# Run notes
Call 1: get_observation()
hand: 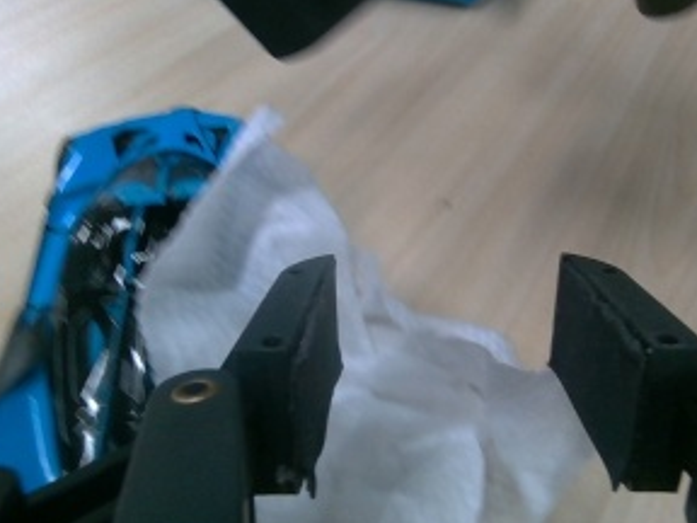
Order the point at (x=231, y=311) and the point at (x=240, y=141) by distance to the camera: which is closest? point at (x=231, y=311)
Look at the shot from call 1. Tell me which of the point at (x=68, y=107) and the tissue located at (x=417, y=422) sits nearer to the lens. tissue located at (x=417, y=422)
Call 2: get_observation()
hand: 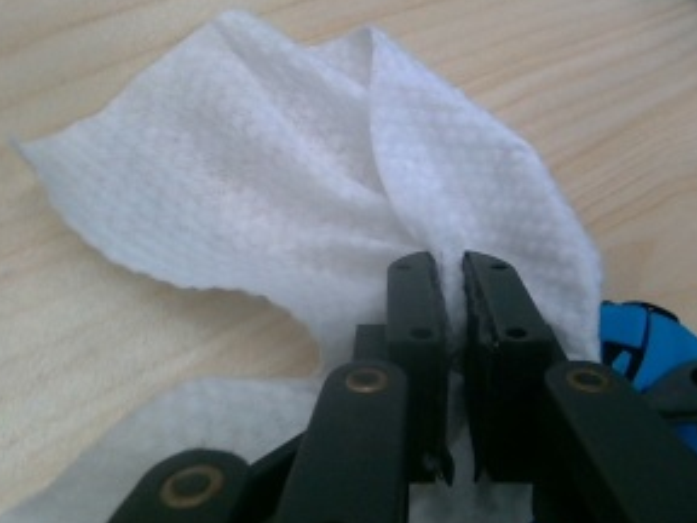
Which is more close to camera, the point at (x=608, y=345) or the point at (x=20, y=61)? point at (x=608, y=345)
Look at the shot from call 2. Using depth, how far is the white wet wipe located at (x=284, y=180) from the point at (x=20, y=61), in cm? 6.2
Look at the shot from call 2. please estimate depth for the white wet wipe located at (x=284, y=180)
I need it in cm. 9.8
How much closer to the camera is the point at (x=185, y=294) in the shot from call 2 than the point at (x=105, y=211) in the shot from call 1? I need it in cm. 5.3
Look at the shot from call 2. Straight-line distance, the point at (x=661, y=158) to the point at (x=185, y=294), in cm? 13.7
